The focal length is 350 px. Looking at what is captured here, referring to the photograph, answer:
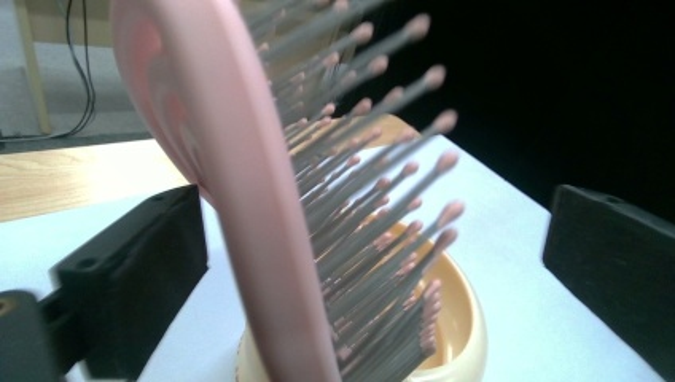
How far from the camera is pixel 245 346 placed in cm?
15.9

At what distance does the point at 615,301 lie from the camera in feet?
0.249

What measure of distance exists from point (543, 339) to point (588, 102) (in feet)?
2.170

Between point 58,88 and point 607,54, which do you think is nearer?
point 607,54

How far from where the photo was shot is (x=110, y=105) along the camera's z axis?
4.814 feet

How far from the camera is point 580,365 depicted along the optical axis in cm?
27.7

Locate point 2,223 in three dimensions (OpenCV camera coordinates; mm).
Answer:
(-214, 21, 219)

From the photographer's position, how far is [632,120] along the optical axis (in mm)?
674

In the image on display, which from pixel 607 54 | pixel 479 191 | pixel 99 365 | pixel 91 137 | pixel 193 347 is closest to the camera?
pixel 99 365

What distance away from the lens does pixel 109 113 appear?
1.425 metres

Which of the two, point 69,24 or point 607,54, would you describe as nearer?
point 607,54

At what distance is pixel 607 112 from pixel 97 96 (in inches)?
71.10

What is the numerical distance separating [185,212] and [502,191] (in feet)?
1.516

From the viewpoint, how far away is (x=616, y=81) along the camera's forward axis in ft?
2.281

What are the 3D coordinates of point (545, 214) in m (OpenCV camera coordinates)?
(0.273, 0.030, 0.452)

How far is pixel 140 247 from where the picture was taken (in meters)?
0.065

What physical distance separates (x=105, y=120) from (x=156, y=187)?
1.378 m
